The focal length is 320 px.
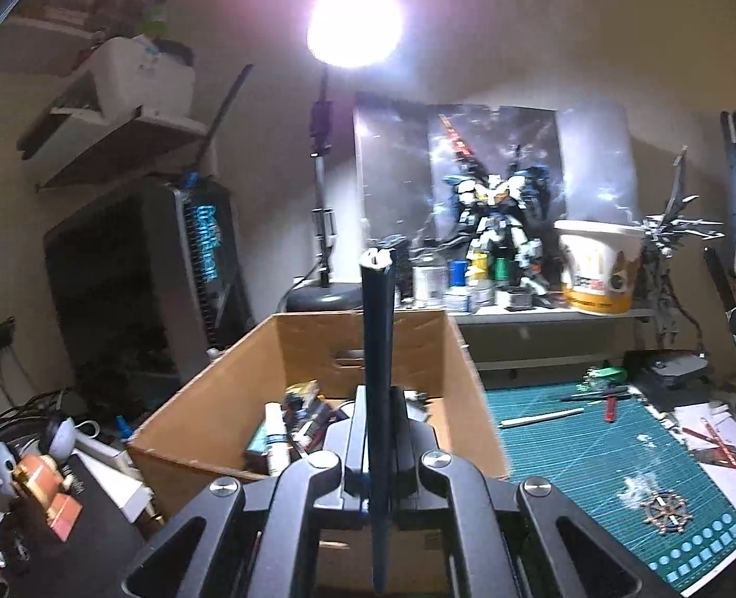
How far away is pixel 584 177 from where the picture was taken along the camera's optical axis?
0.507m

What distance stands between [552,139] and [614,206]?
0.618ft

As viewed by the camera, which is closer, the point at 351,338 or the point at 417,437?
the point at 417,437

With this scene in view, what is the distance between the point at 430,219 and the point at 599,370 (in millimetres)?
422

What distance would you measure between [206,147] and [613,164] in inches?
28.90

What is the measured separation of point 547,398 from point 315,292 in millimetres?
437

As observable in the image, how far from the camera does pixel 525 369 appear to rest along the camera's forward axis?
54.6 cm

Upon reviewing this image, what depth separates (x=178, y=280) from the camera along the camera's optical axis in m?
0.429

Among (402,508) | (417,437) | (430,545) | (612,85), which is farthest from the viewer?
(612,85)

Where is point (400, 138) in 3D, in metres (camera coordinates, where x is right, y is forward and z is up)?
(0.057, 0.540, 0.296)

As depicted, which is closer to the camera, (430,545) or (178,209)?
(430,545)

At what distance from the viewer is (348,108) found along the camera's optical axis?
1.785 ft

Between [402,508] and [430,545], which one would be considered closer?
[402,508]

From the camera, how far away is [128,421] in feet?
1.980

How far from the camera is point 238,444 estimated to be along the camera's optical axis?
0.334 metres

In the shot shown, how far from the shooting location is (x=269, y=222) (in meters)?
0.644

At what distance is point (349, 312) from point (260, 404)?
0.620ft

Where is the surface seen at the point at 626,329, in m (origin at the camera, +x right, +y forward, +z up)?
(0.554, 0.524, -0.057)

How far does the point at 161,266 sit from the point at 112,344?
0.279 m

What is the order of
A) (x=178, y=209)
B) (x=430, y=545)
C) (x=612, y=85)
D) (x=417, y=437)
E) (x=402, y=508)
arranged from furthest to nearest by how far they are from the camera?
(x=612, y=85), (x=178, y=209), (x=430, y=545), (x=417, y=437), (x=402, y=508)

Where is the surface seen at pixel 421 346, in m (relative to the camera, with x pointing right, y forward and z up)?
(0.081, 0.479, -0.072)

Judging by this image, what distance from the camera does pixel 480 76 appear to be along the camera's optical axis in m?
0.524

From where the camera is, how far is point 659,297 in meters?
0.405
